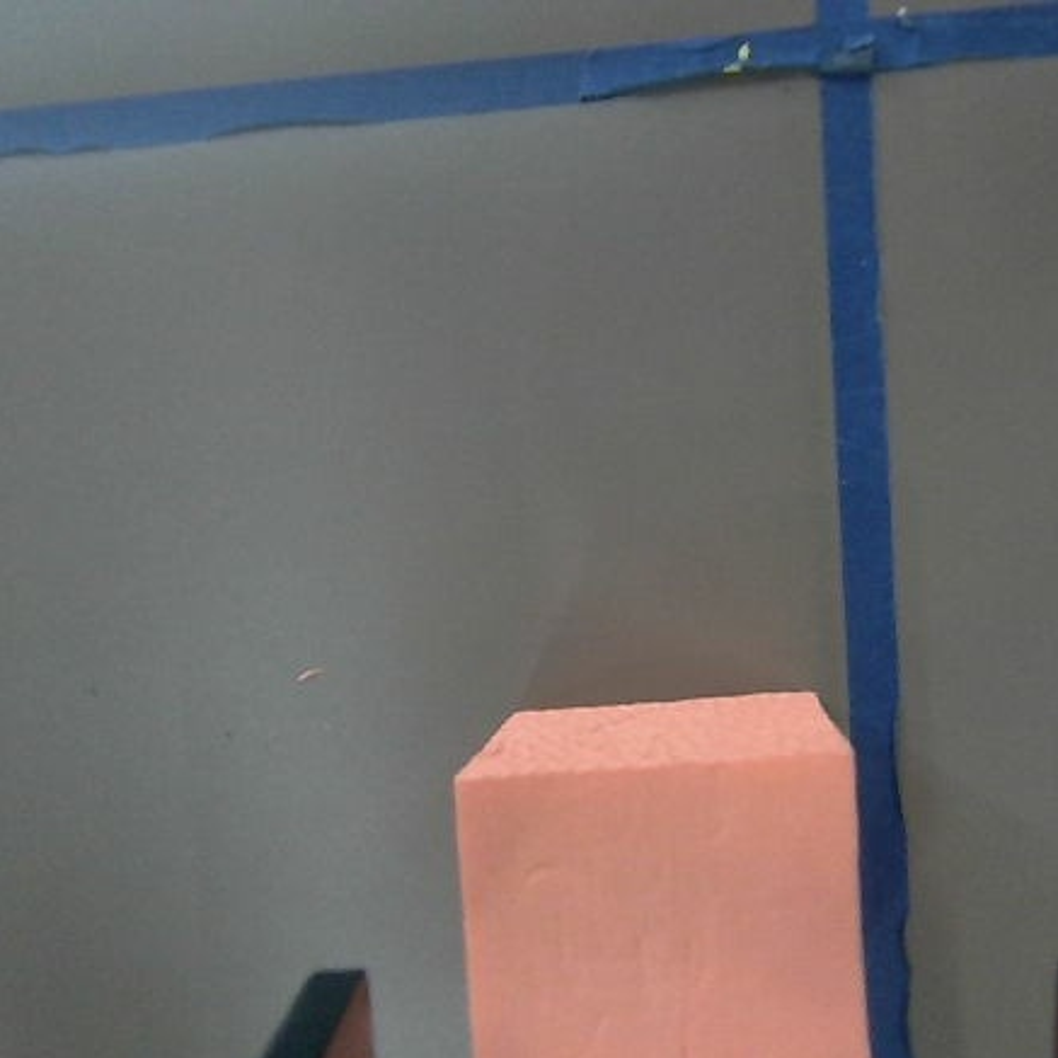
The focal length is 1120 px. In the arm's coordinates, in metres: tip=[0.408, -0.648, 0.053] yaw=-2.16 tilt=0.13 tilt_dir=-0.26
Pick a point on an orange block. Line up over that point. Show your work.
Orange block: at (662, 848)
Spot straight below the gripper: (705, 979)
Error right in the image: about -0.006 m
Error up in the image: about 0.019 m
Image right, in the arm's axes = (cos(yaw), sin(yaw)) = (cos(-2.16), sin(-2.16)) = (-0.556, -0.831)
Image up, in the arm's axes = (-sin(yaw), cos(yaw)) = (0.831, -0.556)
Move = error right * image right + error up * image up = -0.006 * (-0.556, -0.831) + 0.019 * (0.831, -0.556) = (0.019, -0.006) m
New position = tip + move = (0.408, -0.648) + (0.019, -0.006) = (0.427, -0.654) m
Length of the move = sqrt(0.019^2 + (-0.006)^2) = 0.01992 m
Lined up to begin with (within 0.02 m)? 0.01992 < 0.02, so yes
